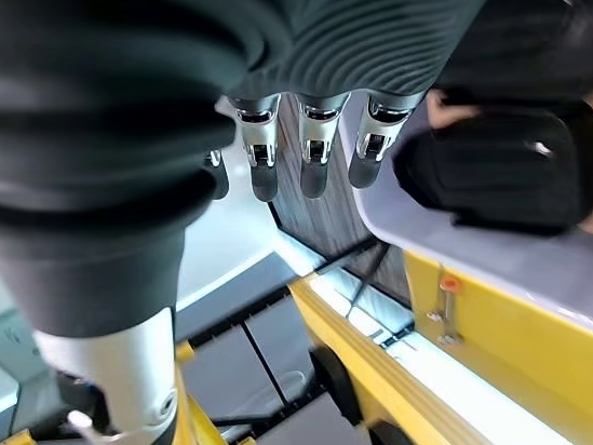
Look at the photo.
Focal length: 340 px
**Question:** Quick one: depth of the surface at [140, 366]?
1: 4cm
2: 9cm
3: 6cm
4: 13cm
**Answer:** 3: 6cm

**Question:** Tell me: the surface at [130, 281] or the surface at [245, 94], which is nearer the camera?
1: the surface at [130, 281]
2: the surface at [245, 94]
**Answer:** 1: the surface at [130, 281]

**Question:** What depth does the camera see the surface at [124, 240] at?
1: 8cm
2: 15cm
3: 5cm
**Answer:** 3: 5cm

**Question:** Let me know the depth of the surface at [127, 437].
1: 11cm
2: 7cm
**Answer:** 2: 7cm

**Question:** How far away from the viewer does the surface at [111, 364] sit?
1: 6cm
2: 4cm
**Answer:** 1: 6cm

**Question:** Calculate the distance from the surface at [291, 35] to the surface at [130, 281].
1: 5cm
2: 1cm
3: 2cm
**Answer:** 1: 5cm

